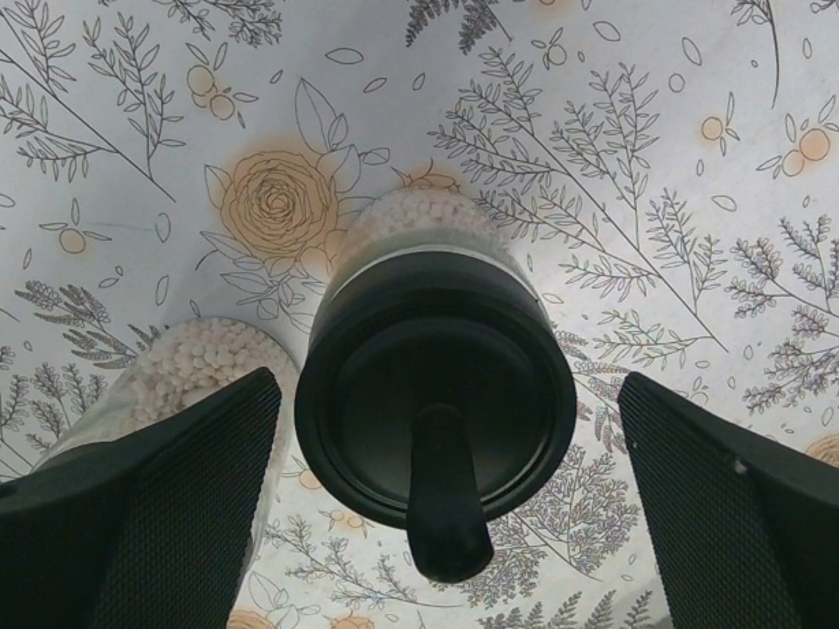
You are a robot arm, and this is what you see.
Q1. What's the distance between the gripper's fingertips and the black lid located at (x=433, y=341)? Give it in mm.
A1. 33mm.

